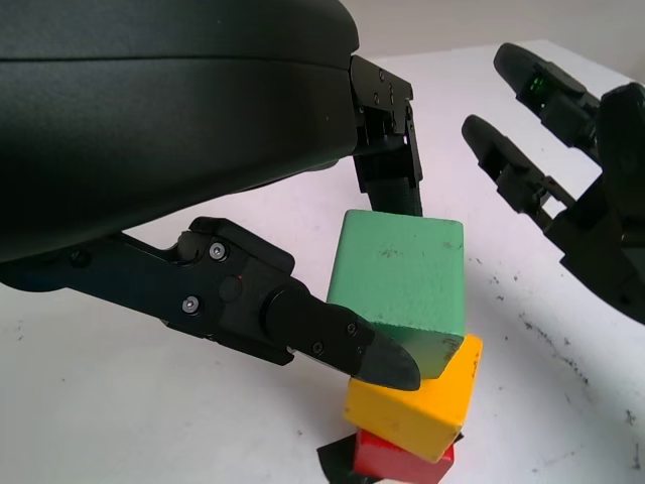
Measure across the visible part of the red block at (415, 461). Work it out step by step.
Physical span ≈ 4.6 cm
Opposite edges: (356, 451), (450, 468)
Apparent span = √((450 − 356)² + (468 − 451)²) = 96 px
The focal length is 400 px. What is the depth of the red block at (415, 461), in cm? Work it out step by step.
Depth = focal length × physical span / apparent span = 400 × 4.6 / 96 = 19.2 cm
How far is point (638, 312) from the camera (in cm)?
17.9
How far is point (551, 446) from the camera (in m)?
0.23
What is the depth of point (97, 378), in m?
0.24
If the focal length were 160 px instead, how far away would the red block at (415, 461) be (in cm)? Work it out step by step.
Depth = focal length × physical span / apparent span = 160 × 4.6 / 96 = 7.7 cm
